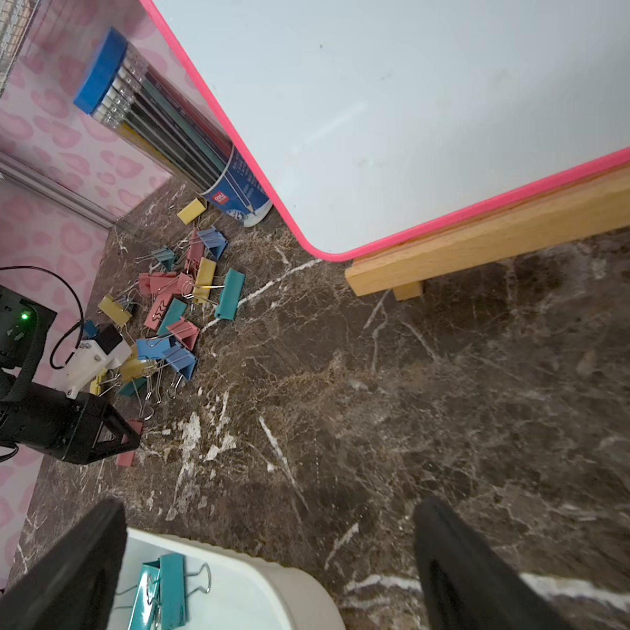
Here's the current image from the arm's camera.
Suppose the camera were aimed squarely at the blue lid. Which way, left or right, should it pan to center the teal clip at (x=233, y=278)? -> right
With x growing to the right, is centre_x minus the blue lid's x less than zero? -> no
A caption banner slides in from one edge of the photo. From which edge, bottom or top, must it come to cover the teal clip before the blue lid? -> bottom
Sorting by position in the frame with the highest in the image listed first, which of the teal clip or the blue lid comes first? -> the blue lid
